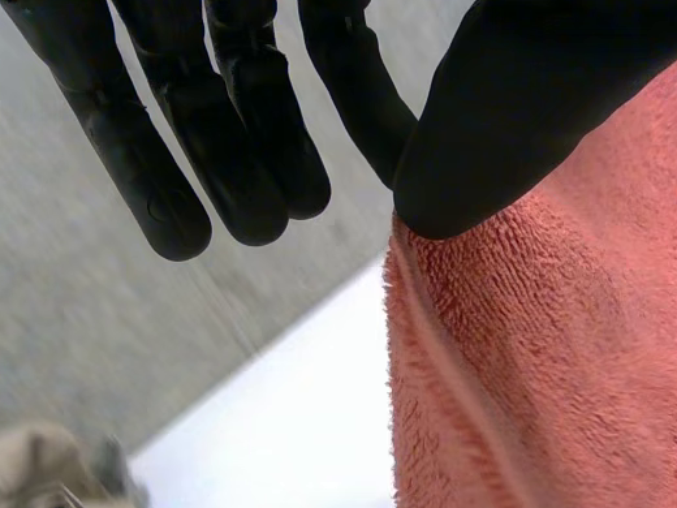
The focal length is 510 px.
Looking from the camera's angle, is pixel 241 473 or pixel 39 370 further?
pixel 39 370

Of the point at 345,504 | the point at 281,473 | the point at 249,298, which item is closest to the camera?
the point at 345,504

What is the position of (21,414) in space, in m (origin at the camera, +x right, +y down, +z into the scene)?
(-0.376, 0.191, 0.586)

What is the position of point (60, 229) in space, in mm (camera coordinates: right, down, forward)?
(-342, -30, 611)

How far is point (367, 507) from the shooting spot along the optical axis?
32.8cm

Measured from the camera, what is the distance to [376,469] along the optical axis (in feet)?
1.167

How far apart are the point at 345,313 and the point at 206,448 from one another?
0.240 meters

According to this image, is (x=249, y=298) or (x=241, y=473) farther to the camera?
(x=249, y=298)

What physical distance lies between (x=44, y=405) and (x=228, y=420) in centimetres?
23.1

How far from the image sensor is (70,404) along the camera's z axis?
0.610 m

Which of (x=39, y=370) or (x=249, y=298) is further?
(x=249, y=298)

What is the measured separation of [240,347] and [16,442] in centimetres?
37.3

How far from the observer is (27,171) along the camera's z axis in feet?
1.957

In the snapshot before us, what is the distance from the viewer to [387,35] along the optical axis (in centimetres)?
84.3

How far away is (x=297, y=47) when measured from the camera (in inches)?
30.18

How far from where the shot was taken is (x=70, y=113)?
62.1 cm

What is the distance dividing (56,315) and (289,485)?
0.387 metres

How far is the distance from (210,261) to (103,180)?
17.2cm

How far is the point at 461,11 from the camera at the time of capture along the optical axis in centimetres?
91.7

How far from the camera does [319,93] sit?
2.565 feet

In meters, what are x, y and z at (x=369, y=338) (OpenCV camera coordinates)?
(0.032, 0.091, 0.556)

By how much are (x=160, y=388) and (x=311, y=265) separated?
272 millimetres

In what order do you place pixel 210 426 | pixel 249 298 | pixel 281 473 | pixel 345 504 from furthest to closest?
pixel 249 298 → pixel 210 426 → pixel 281 473 → pixel 345 504
